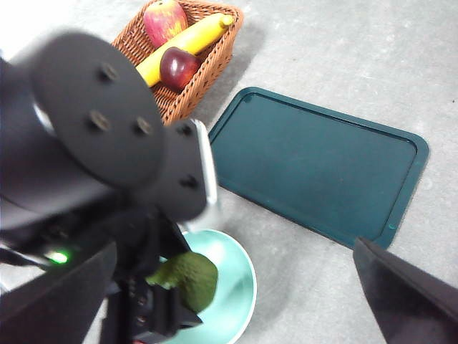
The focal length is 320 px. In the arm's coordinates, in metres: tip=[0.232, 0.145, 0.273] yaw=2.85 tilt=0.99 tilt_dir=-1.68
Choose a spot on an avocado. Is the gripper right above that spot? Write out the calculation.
Avocado: at (189, 278)
Going straight down, the gripper lands at: (300, 336)
Offset right in the picture ~ -0.064 m
Offset up in the picture ~ 0.023 m
Picture right, in the arm's axes = (cos(yaw), sin(yaw)) = (cos(2.85), sin(2.85)) = (-0.958, 0.287)
Picture up, in the arm's axes = (-sin(yaw), cos(yaw)) = (-0.287, -0.958)
Move = offset right * picture right + offset up * picture up = -0.064 * (-0.958, 0.287) + 0.023 * (-0.287, -0.958) = (0.055, -0.040) m
Goal = tip + move = (0.232, 0.145) + (0.055, -0.040) = (0.287, 0.105) m
Length of the move = sqrt(0.055**2 + (-0.040)**2) = 0.068 m
Lined up (within 0.02 m)? 0.068 >= 0.02, so no
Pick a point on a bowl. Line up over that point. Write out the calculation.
Bowl: at (240, 287)
Going straight down, the gripper lands at: (300, 336)
Offset right in the picture ~ -0.055 m
Offset up in the picture ~ 0.045 m
Picture right, in the arm's axes = (cos(yaw), sin(yaw)) = (cos(2.85), sin(2.85)) = (-0.958, 0.287)
Picture up, in the arm's axes = (-sin(yaw), cos(yaw)) = (-0.287, -0.958)
Move = offset right * picture right + offset up * picture up = -0.055 * (-0.958, 0.287) + 0.045 * (-0.287, -0.958) = (0.040, -0.059) m
Goal = tip + move = (0.232, 0.145) + (0.040, -0.059) = (0.272, 0.086) m
Length of the move = sqrt(0.040**2 + (-0.059)**2) = 0.071 m
Already lined up (within 0.02 m)? 0.071 >= 0.02, so no
